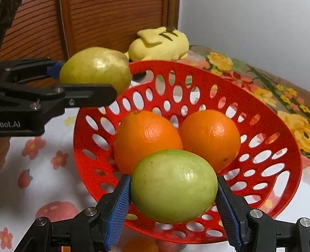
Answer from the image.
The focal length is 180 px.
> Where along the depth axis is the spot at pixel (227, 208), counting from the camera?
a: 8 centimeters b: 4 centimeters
a
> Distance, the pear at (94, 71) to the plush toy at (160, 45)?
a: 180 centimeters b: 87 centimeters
b
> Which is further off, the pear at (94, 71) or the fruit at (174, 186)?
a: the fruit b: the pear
b
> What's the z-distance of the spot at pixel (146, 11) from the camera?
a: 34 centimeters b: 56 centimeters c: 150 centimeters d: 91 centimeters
d
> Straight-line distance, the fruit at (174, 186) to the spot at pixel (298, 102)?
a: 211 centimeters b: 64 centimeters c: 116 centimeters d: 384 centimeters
c
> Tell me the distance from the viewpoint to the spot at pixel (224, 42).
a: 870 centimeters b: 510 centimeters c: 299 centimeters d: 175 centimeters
d
